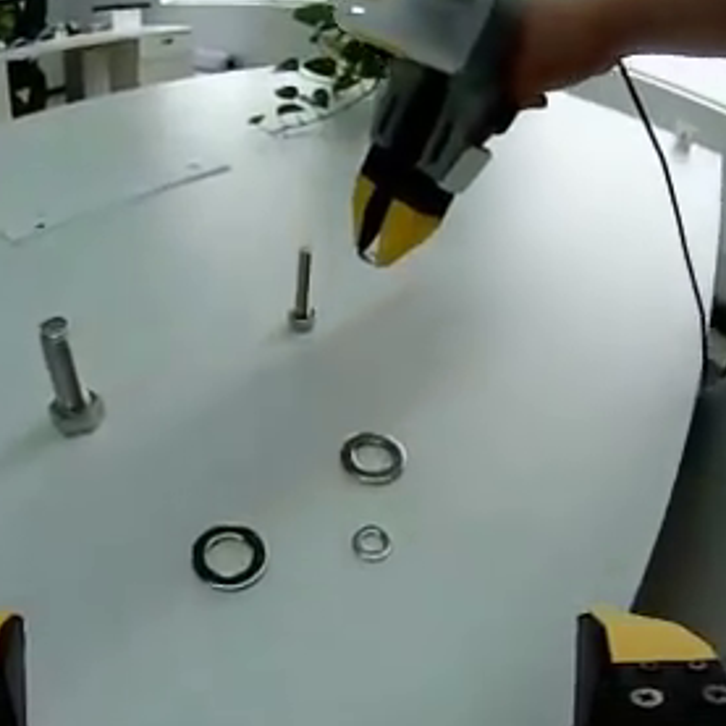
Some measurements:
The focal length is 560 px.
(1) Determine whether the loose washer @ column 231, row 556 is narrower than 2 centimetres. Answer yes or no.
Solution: No
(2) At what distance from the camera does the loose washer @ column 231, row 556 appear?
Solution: Around 0.245 metres.
